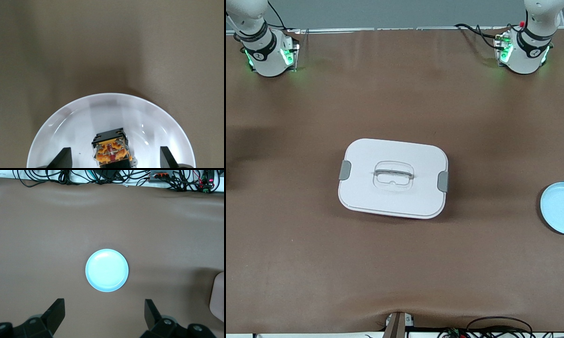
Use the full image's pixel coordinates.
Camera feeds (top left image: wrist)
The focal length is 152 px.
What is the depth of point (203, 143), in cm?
18.0
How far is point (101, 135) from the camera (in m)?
0.166
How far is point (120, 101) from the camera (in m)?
0.165
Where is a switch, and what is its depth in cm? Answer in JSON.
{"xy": [112, 150], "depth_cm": 14.9}
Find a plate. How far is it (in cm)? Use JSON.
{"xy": [164, 125], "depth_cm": 16.8}
